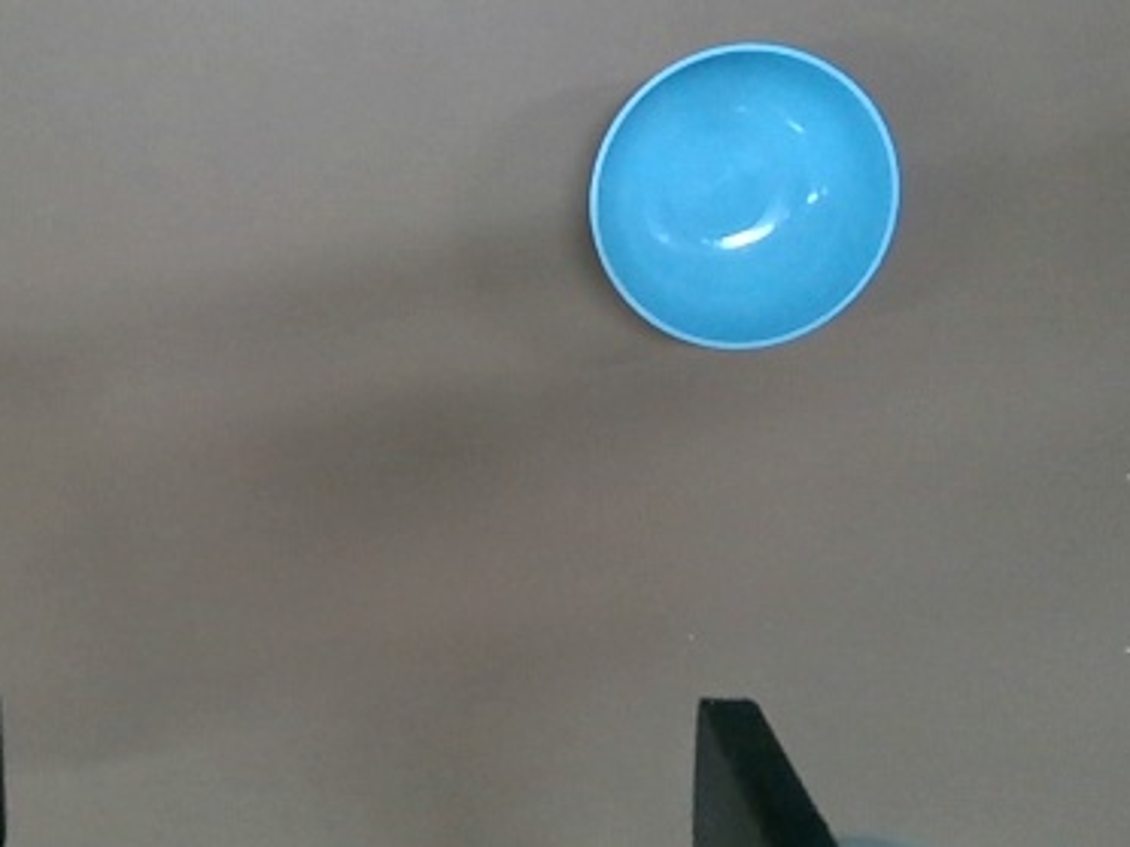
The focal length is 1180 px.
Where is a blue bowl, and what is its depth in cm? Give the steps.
Location: (745, 174)
Edges: (590, 195), (897, 195)
Size in pixels = 897 − 590 = 307 px
True size ≈ 13.3 cm
Distance = focal length × true size ÷ size in pixels = 1180 × 13.3 ÷ 307 = 51.1 cm
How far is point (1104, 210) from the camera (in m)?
0.56
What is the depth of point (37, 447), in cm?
59.8
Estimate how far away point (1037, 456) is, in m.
0.59
